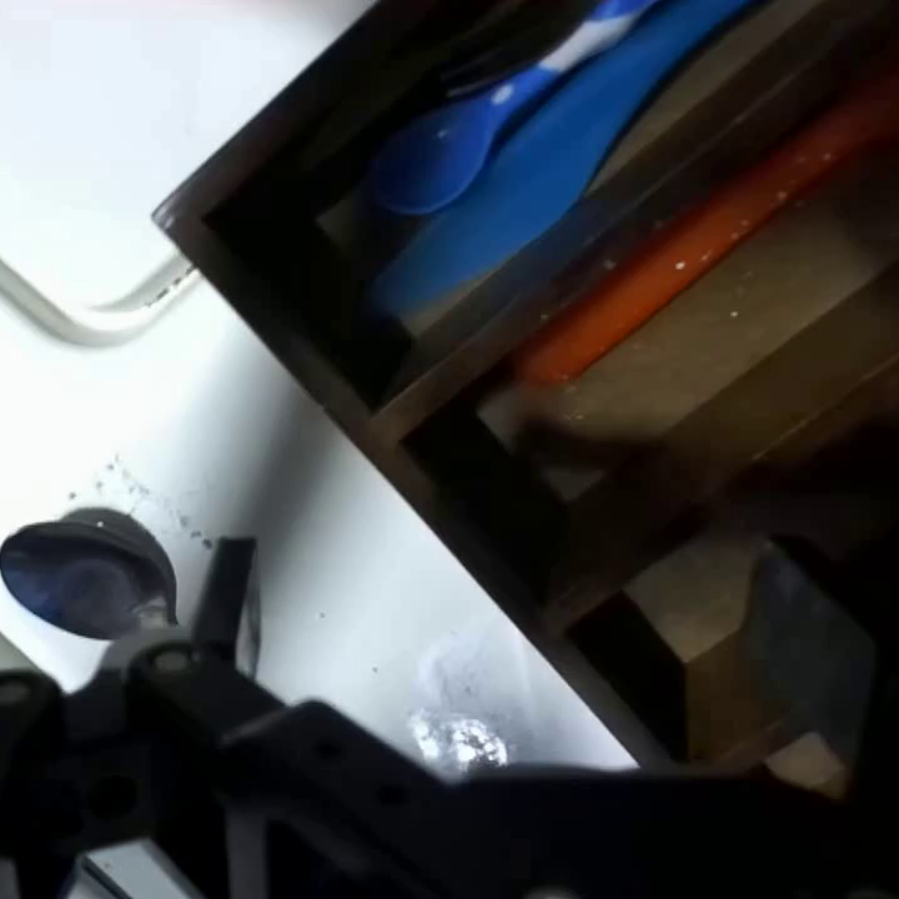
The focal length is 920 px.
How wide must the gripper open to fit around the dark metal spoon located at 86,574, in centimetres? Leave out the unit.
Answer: 4.6
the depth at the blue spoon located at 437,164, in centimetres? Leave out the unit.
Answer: 23.2
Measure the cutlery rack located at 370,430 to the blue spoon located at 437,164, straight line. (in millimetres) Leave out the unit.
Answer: 71
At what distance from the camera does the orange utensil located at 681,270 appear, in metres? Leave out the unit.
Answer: 0.247
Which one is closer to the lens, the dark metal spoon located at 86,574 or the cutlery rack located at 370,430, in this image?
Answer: cutlery rack
